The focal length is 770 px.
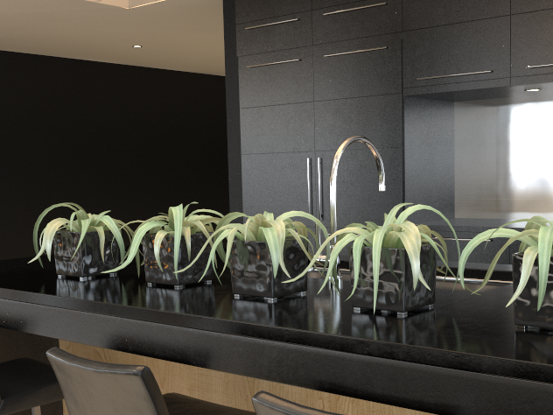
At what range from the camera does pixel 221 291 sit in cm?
210

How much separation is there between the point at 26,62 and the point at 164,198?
2415mm

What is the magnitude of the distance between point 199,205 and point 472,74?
20.8ft

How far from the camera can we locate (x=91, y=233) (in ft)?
8.00

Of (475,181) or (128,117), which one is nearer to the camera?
(475,181)

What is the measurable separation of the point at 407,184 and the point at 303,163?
84 cm

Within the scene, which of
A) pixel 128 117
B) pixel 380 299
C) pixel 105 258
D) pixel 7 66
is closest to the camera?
pixel 380 299

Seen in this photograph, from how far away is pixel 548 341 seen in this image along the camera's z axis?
1.38m

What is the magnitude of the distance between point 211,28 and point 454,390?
6.41 m

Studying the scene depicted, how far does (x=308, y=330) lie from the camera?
1.54 meters

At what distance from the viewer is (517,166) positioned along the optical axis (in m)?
5.17

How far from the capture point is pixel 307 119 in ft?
17.8

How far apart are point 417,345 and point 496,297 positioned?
569 millimetres

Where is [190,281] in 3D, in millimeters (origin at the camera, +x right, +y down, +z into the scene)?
(-246, 212, 2212)

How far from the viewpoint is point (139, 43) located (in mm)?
8094

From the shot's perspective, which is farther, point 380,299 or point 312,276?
point 312,276

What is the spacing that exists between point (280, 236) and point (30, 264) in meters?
1.35

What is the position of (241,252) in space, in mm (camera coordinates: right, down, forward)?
(-88, 115, 1966)

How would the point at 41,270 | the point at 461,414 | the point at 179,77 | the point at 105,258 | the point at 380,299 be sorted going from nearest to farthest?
1. the point at 461,414
2. the point at 380,299
3. the point at 105,258
4. the point at 41,270
5. the point at 179,77

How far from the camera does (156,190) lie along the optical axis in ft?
32.6

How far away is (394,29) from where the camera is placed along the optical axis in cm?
495

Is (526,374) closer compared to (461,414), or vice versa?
(526,374)

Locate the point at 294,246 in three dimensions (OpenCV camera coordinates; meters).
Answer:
(0.05, 0.10, 1.97)
